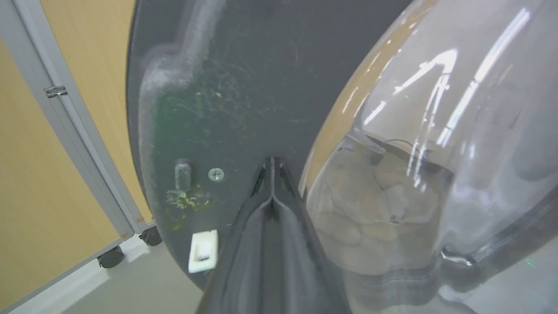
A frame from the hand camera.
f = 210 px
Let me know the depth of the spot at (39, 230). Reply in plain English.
Close to 48.5 cm.
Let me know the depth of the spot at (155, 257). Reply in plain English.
Close to 65.0 cm.
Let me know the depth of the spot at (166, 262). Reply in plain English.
Close to 63.3 cm.
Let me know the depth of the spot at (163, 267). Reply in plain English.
Close to 62.0 cm.
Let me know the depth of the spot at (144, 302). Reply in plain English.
Close to 53.9 cm.
